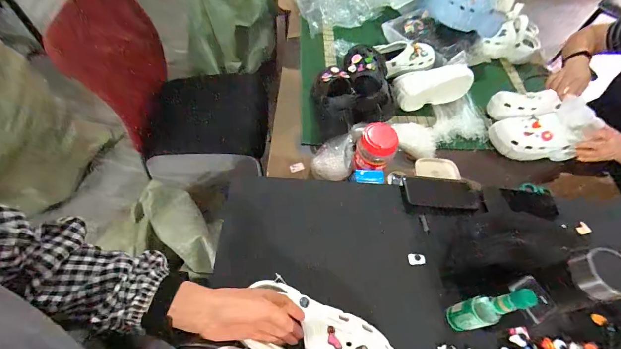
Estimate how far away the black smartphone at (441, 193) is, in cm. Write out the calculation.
Edges: (404, 191), (479, 197)
Actual size across the view ~ 16.4 cm
Size in the image = sqrt((479 - 404)**2 + (197 - 191)**2) = 75 px
Focal length ~ 300 px
Depth = focal length * actual size / size in the image = 300 * 16.4 / 75 = 65.6 cm
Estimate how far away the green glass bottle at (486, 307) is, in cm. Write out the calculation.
Edges: (447, 321), (538, 298)
Actual size across the view ~ 13.9 cm
Size in the image = sqrt((538 - 447)**2 + (321 - 298)**2) = 94 px
Depth = focal length * actual size / size in the image = 300 * 13.9 / 94 = 44.4 cm
